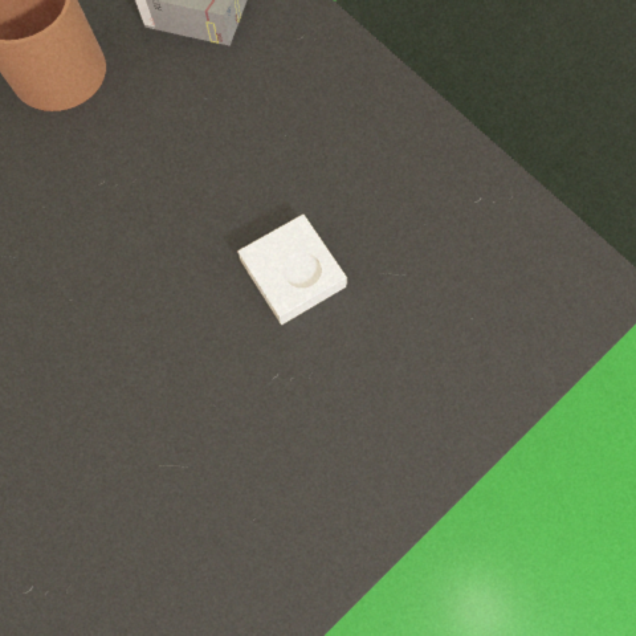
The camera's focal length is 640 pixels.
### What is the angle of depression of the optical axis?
about 72°

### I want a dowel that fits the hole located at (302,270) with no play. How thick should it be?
about 2.9cm

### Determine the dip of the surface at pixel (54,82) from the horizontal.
about 90°

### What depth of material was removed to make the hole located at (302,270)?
about 0.6cm

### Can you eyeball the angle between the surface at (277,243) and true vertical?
about 90°

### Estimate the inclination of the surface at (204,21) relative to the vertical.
about 0°

